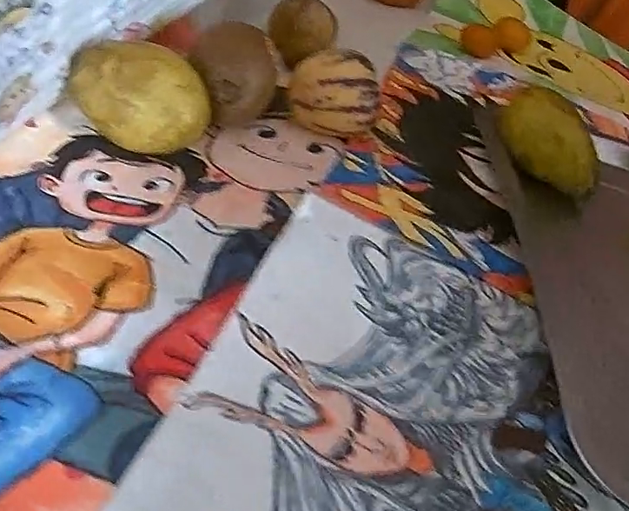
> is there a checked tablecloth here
No.
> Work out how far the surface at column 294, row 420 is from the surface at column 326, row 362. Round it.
Estimated: 3 cm.
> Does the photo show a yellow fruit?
Yes.
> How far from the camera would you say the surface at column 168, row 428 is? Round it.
About 20 cm from the camera.
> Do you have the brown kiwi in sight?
Yes.
